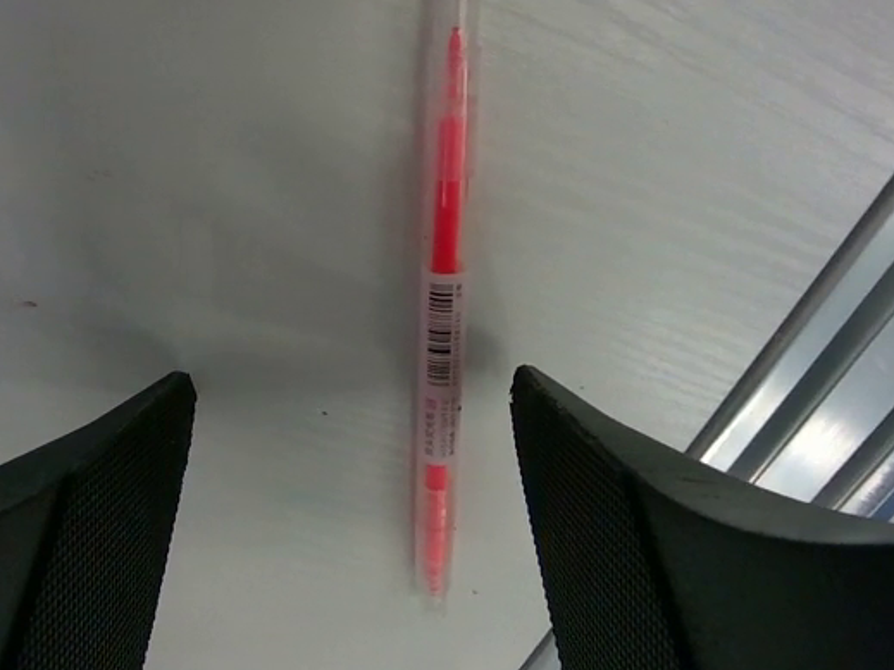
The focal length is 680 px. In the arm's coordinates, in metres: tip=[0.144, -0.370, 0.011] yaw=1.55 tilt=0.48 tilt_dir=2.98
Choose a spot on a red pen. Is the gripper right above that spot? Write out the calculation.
Red pen: at (453, 4)
Spot straight below the gripper: (345, 372)
Gap right in the image: about 0.020 m
Gap up in the image: about 0.076 m
Image right, in the arm's axes = (cos(yaw), sin(yaw)) = (cos(1.55), sin(1.55)) = (0.021, 1.000)
Image up, in the arm's axes = (-sin(yaw), cos(yaw)) = (-1.000, 0.021)
Move = gap right * image right + gap up * image up = 0.020 * (0.021, 1.000) + 0.076 * (-1.000, 0.021) = (-0.076, 0.022) m
Target = tip + move = (0.144, -0.370) + (-0.076, 0.022) = (0.068, -0.348) m
Length of the move = sqrt((-0.076)^2 + 0.022^2) = 0.079 m
Lined up (within 0.02 m)? 0.079 >= 0.02, so no
